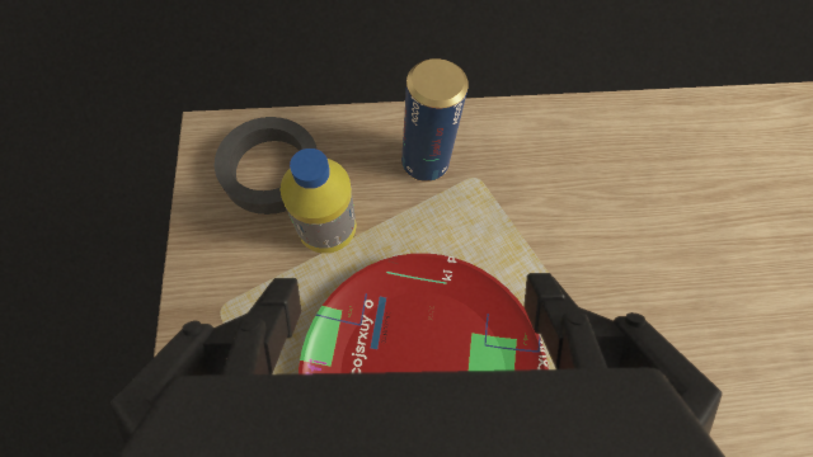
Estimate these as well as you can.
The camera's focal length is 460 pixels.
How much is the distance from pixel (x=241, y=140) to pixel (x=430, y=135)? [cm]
20.9 centimeters

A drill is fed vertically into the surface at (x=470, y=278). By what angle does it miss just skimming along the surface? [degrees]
67°

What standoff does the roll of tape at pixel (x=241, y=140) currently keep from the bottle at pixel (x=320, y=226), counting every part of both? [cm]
0.9 centimeters

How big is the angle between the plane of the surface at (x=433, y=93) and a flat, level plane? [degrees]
1°

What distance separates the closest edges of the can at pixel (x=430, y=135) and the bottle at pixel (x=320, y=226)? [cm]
7.4 centimeters

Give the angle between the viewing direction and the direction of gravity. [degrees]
23°

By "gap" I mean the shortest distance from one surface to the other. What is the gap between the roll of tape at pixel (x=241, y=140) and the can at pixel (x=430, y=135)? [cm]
8.9 centimeters

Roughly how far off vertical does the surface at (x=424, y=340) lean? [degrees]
90°

